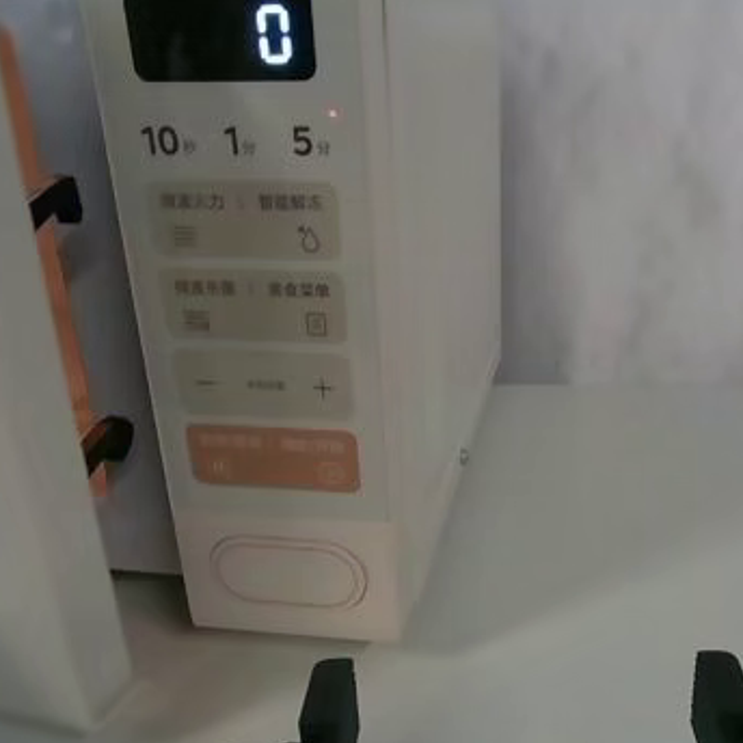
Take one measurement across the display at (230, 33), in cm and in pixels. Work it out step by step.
Actual span ≈ 5.1 cm
Endpoints: (128, 33), (312, 33)
Apparent span = 312 - 128 = 184 px
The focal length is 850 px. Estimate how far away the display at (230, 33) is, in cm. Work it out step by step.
Depth = focal length · actual span / apparent span = 850 · 5.1 / 184 = 23.6 cm
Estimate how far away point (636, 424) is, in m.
0.502
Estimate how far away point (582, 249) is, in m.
0.598
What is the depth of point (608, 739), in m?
0.284
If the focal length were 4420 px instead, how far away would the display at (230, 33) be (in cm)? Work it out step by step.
Depth = focal length · actual span / apparent span = 4420 · 5.1 / 184 = 122.5 cm
